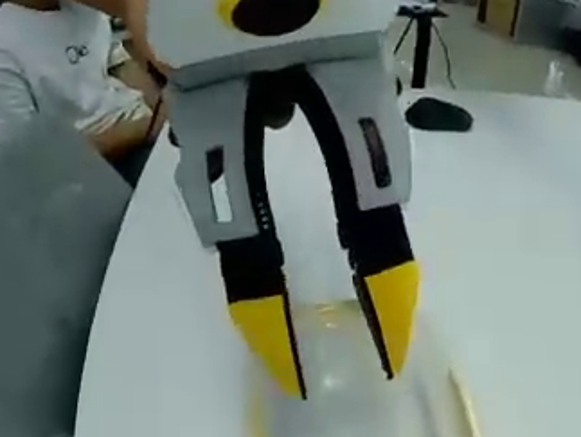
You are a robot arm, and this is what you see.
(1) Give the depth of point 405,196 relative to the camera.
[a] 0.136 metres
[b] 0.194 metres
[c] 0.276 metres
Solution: [a]
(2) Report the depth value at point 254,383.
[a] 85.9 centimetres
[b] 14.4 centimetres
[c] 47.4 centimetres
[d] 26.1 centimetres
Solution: [d]
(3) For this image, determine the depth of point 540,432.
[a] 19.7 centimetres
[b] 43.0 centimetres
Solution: [a]
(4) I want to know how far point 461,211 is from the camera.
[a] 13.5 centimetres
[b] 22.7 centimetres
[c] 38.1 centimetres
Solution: [c]
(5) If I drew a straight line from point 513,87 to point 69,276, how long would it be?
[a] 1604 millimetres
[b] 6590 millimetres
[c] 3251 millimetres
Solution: [c]
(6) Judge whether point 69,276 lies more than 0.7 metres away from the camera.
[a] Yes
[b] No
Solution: [b]
